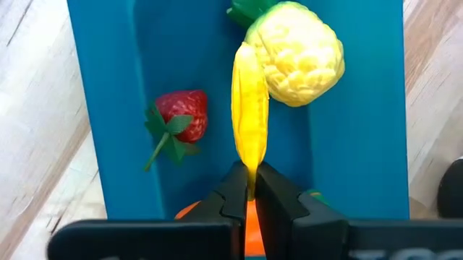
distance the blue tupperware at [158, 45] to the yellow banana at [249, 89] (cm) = 8
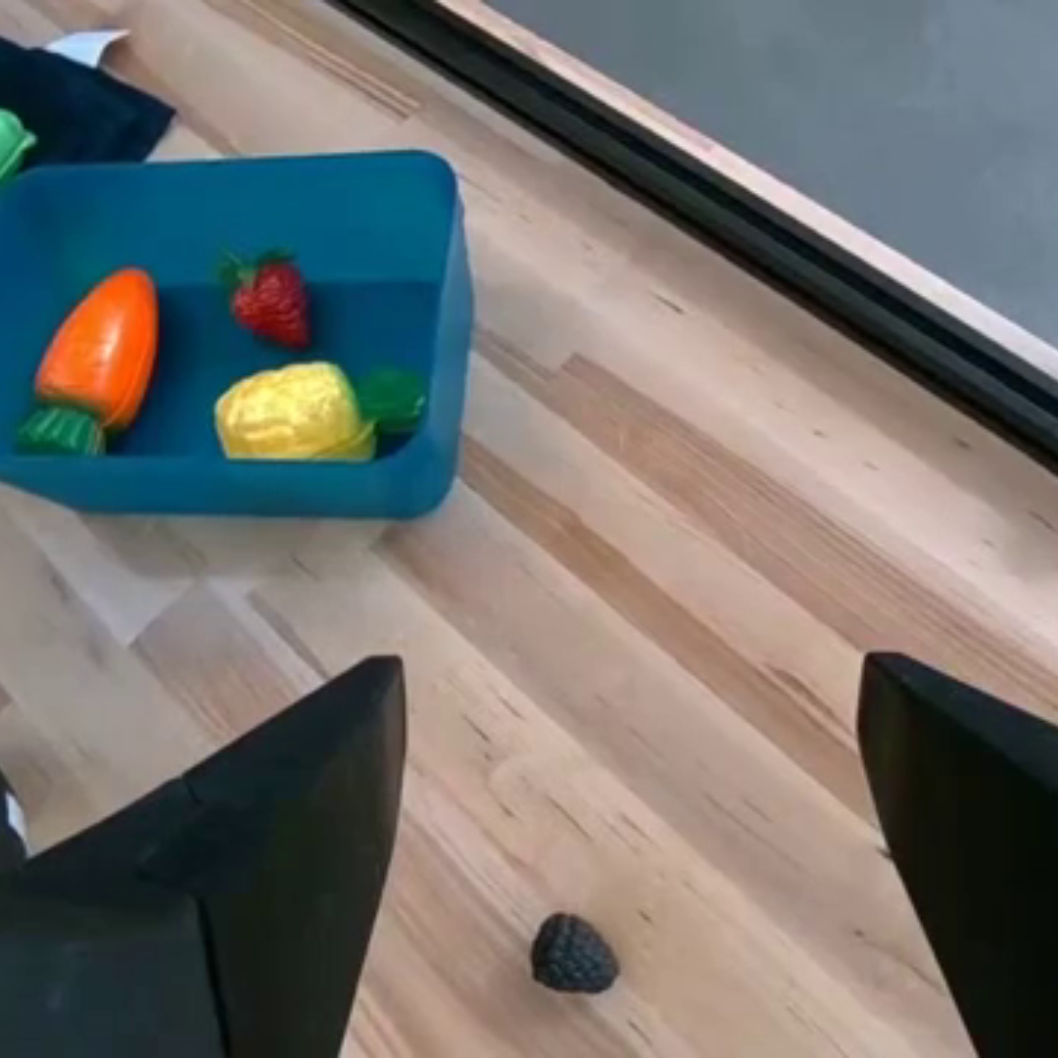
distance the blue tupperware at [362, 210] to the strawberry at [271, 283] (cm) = 5
